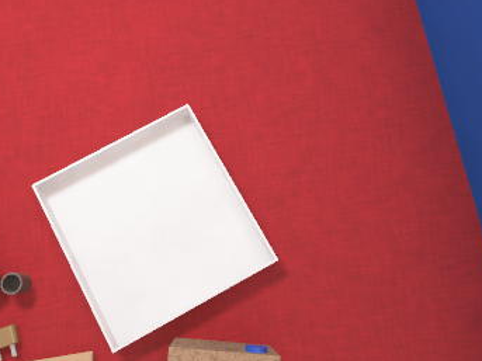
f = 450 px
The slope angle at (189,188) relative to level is 0 degrees.
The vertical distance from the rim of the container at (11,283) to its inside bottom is 0.034 meters.
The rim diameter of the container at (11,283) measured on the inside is 0.025 meters.
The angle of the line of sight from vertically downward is 14 degrees.
